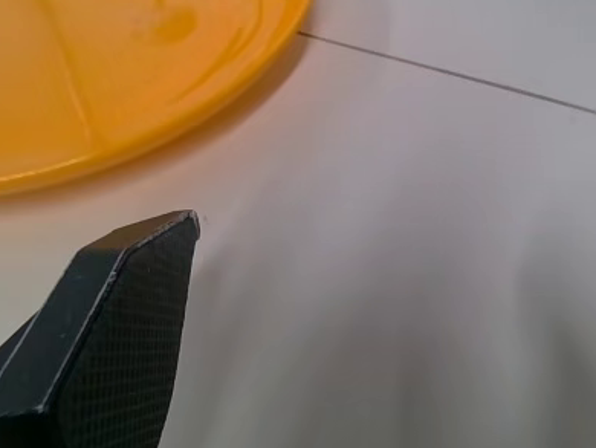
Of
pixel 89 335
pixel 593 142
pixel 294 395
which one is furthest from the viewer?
pixel 593 142

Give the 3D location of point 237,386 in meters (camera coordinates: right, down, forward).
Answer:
(-0.013, 0.035, 0.131)

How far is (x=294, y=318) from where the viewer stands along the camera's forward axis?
0.143 metres

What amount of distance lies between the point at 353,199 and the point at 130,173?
2.49 inches

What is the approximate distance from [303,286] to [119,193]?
0.058 m

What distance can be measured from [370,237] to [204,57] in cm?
9.2

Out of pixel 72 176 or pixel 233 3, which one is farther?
pixel 233 3

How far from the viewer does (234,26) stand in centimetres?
21.4

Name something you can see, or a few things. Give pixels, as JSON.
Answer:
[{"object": "plate", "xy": [51, 16]}]

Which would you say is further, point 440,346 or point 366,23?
point 366,23

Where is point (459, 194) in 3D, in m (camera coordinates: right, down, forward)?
(0.046, -0.008, 0.170)

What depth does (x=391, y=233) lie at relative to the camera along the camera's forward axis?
0.161 metres

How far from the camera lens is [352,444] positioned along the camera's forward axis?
0.407 ft

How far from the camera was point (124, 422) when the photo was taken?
72 mm

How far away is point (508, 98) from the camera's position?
0.199 m

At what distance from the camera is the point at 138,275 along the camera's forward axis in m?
0.077

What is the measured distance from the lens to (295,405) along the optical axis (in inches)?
5.06
